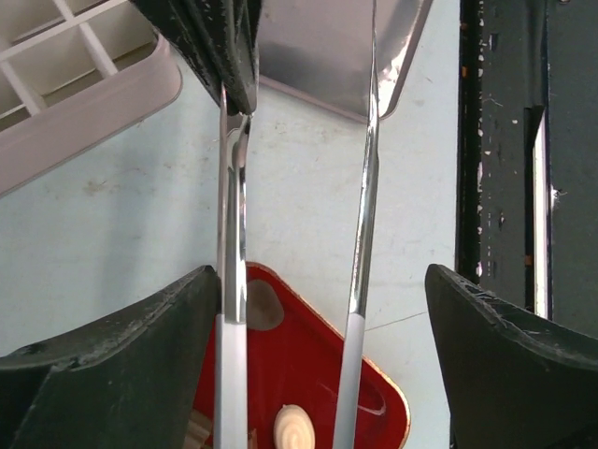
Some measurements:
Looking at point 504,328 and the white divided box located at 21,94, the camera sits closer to point 504,328.
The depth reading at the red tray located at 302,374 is 27.8 cm.
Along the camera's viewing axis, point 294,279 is 29.1 cm out.
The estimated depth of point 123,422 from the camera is 8.2 cm.
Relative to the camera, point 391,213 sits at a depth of 30.4 cm.
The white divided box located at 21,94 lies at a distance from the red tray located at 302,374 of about 24.7 cm.
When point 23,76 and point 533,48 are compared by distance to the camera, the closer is point 23,76.
